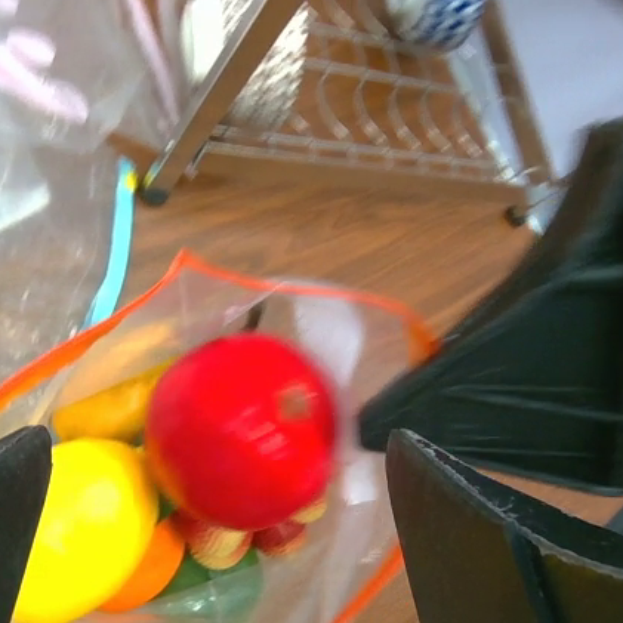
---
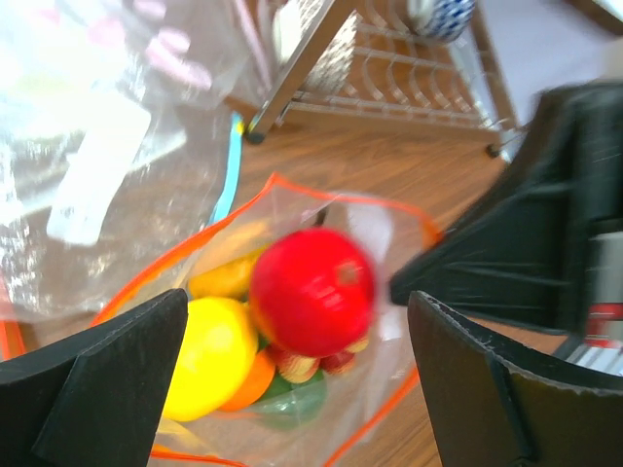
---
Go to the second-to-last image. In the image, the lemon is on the left.
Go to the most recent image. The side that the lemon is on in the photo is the left.
